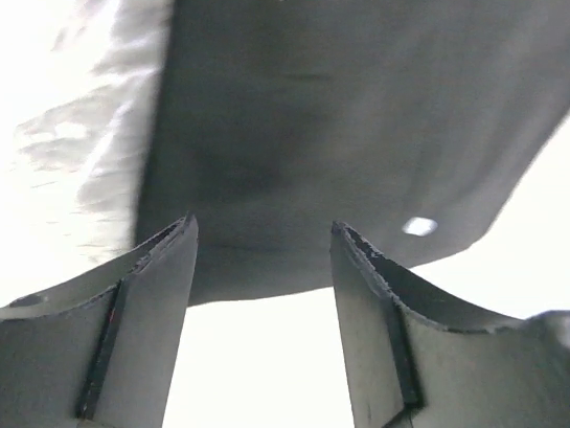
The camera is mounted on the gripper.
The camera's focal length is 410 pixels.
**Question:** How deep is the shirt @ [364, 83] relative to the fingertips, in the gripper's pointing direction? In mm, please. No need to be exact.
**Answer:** The remaining forward travel before the fingers are even with the shirt @ [364, 83] is 74mm.

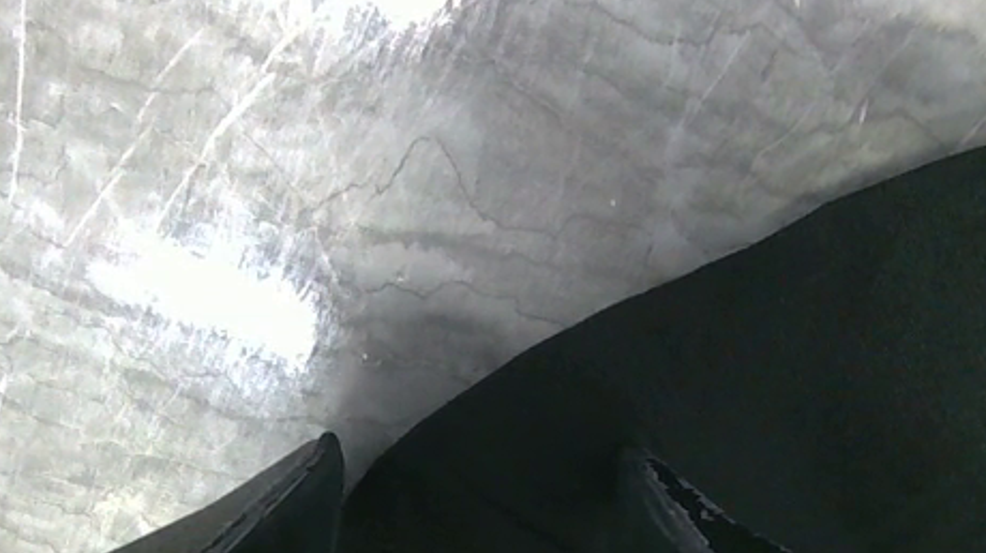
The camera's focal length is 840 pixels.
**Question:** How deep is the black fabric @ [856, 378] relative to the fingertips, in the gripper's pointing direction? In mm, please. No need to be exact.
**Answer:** The remaining forward travel before the fingers are even with the black fabric @ [856, 378] is 10mm.

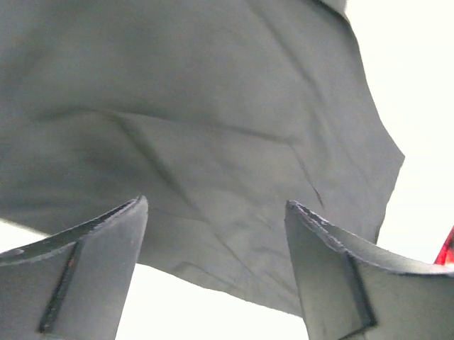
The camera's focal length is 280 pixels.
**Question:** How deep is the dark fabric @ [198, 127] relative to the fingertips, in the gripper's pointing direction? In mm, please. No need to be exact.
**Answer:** The remaining forward travel before the fingers are even with the dark fabric @ [198, 127] is 121mm.

